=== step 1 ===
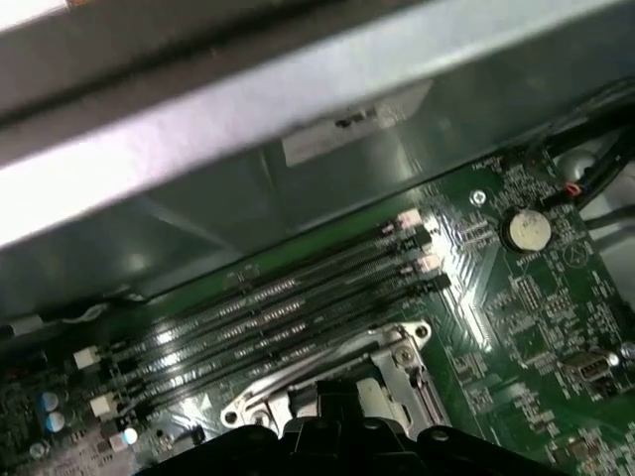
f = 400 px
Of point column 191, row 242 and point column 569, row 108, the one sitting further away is point column 569, row 108.
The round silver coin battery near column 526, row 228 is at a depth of 183 mm.
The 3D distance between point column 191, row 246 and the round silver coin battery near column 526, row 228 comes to 150 mm.
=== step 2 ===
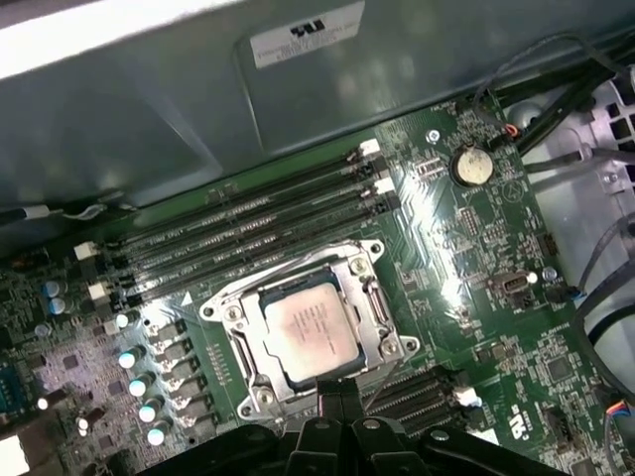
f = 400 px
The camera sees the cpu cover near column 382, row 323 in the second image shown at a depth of 206 mm.
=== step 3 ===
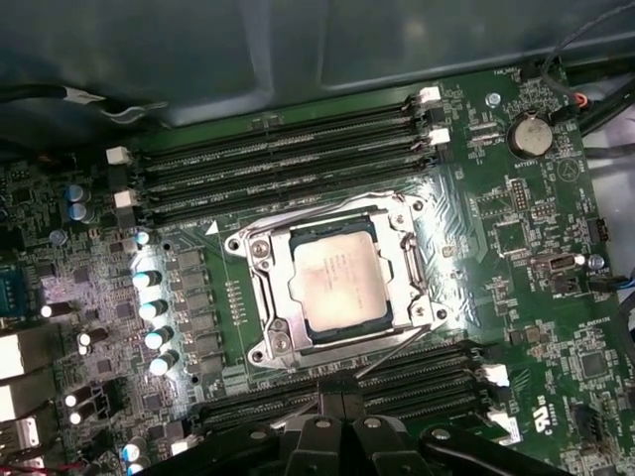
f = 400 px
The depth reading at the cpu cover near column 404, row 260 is 192 mm.
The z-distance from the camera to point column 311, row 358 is 193 mm.
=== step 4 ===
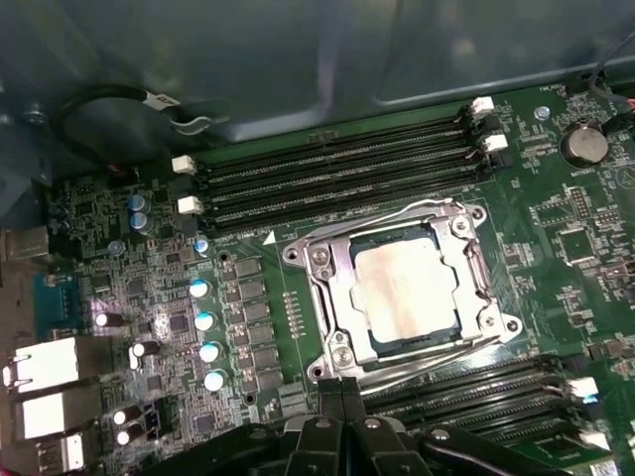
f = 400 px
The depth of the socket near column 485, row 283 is 183 mm.
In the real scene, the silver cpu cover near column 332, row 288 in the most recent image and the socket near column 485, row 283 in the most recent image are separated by 72 mm, point to point.
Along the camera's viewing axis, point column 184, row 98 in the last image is 165 mm out.
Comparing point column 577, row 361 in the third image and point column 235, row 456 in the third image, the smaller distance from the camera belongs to point column 235, row 456 in the third image.
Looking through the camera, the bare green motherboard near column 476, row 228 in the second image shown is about 217 mm away.
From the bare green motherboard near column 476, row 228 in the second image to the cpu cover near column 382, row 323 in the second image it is 74 mm.
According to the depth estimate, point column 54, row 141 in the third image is 177 mm from the camera.
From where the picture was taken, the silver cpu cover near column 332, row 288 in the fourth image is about 181 mm away.
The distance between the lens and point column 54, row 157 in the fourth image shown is 172 mm.
